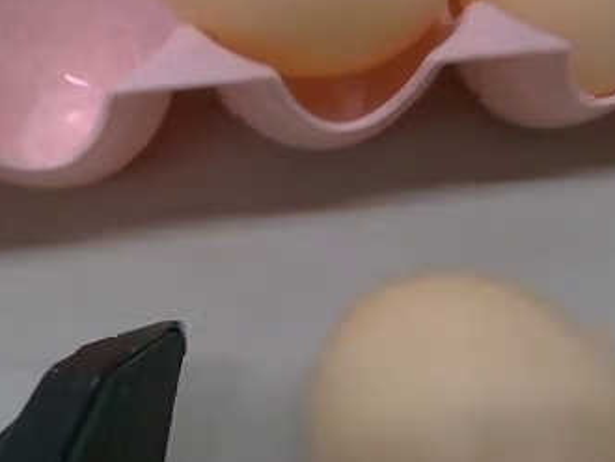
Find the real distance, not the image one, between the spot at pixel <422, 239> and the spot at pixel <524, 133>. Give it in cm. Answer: 3.7 cm.
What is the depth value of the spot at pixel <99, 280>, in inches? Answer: 4.8 in.
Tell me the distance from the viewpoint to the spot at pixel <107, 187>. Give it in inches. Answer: 5.3 in.
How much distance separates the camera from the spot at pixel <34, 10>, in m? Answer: 0.130 m.
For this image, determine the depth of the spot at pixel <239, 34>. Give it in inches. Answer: 4.2 in.
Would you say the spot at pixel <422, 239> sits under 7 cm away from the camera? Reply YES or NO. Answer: NO.
